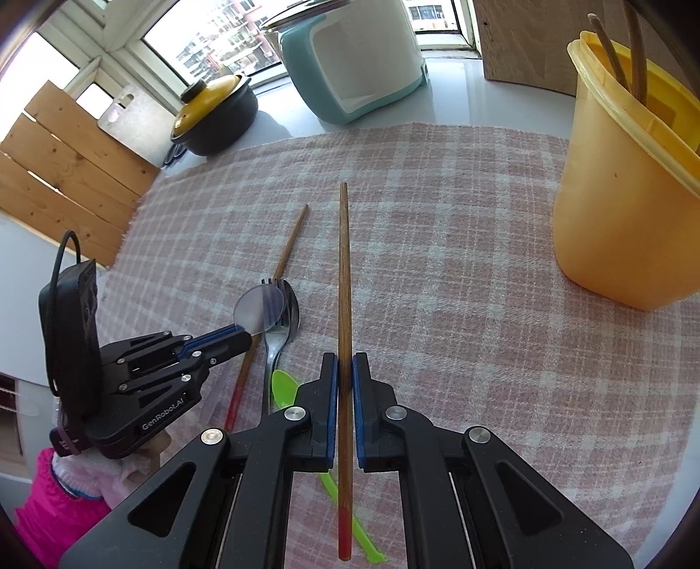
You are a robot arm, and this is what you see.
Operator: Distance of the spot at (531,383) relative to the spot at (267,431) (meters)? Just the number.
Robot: 0.158
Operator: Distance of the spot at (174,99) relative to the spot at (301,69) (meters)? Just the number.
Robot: 0.559
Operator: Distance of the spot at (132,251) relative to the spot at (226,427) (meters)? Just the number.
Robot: 0.418
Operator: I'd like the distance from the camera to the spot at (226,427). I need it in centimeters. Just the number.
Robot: 20.4
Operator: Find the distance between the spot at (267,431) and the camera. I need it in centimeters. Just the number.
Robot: 7.0
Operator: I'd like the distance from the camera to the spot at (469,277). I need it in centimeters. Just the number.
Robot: 17.4
